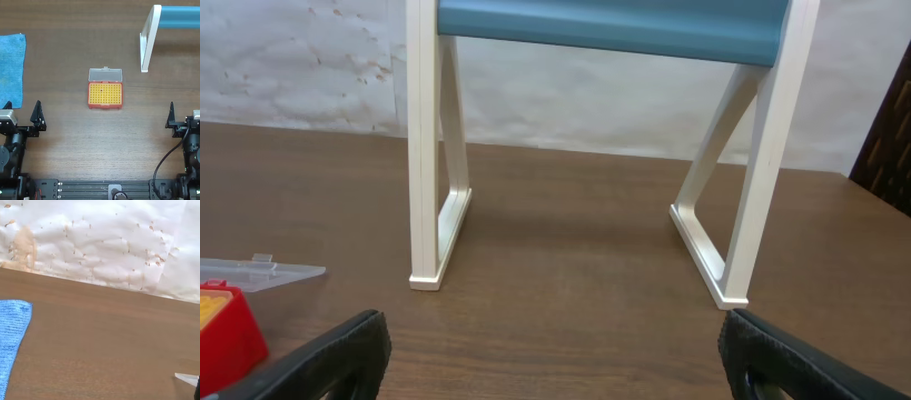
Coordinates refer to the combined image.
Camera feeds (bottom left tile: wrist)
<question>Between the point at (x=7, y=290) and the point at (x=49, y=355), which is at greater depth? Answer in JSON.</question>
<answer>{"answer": "point at (x=7, y=290)"}</answer>
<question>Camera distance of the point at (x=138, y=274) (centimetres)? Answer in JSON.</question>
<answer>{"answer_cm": 63.6}</answer>
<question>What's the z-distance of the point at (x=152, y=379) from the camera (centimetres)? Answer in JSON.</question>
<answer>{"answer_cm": 35.0}</answer>
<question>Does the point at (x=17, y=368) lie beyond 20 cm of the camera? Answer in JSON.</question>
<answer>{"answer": true}</answer>
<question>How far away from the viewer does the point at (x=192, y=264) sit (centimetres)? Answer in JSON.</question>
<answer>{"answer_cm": 63.9}</answer>
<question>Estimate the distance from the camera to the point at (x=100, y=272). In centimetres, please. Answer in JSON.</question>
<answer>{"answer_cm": 62.2}</answer>
